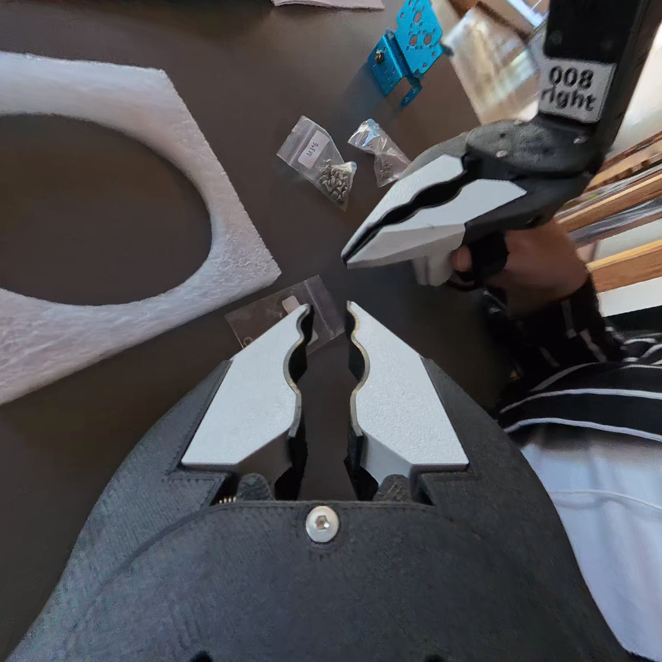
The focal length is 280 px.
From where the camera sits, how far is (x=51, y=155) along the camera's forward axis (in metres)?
0.115

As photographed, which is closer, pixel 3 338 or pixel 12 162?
pixel 3 338

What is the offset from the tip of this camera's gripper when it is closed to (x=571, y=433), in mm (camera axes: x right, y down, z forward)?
(159, 82, 30)

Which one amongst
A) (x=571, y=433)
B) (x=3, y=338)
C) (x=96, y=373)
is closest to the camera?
(x=3, y=338)

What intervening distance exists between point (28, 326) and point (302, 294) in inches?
4.53

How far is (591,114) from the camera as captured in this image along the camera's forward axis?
0.157 meters

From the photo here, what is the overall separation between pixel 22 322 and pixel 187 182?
0.314ft

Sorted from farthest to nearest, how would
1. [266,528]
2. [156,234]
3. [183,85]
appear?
1. [183,85]
2. [156,234]
3. [266,528]

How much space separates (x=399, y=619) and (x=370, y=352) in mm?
68

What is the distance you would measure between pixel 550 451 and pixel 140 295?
0.254 metres

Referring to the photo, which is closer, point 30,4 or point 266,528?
point 266,528

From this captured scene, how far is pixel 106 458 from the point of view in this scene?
10.3 cm

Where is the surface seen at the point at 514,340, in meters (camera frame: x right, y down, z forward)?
(0.190, 0.009, 0.287)

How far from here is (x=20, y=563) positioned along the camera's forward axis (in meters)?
0.086

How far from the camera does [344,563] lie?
0.045m

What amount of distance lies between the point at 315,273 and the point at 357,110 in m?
0.181

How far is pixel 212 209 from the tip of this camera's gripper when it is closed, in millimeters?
76

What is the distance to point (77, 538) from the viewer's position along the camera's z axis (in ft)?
0.310

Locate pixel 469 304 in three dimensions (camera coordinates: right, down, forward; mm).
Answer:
(141, -27, 283)

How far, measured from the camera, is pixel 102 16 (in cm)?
14.0

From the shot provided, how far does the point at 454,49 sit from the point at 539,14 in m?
2.479

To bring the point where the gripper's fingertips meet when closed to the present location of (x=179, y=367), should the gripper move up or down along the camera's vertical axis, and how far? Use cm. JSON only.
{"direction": "down", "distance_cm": 3.1}

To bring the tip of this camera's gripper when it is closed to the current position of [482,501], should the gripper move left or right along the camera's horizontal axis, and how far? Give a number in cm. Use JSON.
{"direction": "right", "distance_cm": 3.2}

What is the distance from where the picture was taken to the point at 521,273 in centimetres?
22.3

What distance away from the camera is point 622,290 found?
3.382 m

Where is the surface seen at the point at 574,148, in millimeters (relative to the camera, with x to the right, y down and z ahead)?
(138, -104, 157)

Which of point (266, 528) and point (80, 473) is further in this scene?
point (80, 473)
